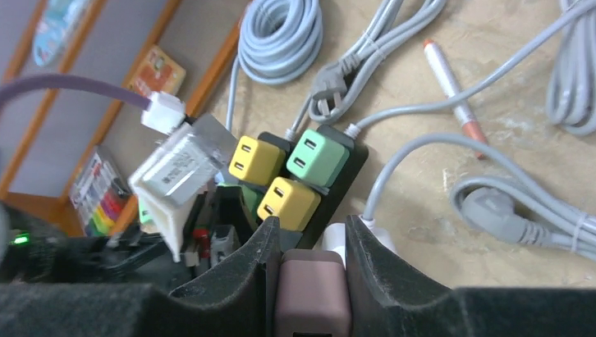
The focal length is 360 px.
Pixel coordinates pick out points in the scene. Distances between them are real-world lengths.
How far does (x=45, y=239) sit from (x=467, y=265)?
11.24 inches

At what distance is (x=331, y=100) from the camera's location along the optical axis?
1.162 feet

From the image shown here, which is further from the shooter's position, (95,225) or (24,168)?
(24,168)

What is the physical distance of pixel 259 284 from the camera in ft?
0.28

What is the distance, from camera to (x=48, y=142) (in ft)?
2.10

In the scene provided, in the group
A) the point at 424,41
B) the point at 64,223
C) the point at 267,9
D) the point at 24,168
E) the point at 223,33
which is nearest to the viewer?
the point at 424,41

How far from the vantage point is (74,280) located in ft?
0.65

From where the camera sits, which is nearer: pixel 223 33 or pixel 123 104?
pixel 223 33

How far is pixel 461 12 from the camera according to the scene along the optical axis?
327mm

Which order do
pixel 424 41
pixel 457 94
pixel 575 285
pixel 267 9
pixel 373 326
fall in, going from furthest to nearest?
1. pixel 267 9
2. pixel 424 41
3. pixel 457 94
4. pixel 575 285
5. pixel 373 326

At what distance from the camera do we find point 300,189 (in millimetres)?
308

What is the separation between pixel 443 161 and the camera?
12.15 inches

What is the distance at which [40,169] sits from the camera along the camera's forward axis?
0.66m

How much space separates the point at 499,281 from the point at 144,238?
261 millimetres

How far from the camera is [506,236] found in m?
0.25

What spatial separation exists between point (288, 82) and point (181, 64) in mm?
208

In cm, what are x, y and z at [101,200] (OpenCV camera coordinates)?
(-29.1, 4.8, 54.1)

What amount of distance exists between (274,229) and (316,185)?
20.8 centimetres

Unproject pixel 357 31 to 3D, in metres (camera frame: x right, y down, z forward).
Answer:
(0.065, -0.147, 0.387)

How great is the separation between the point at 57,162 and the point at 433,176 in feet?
2.16

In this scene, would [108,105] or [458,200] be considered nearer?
[458,200]

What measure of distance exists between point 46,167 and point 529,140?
743 mm

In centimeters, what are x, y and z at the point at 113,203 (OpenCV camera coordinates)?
(-26.4, 5.1, 52.4)
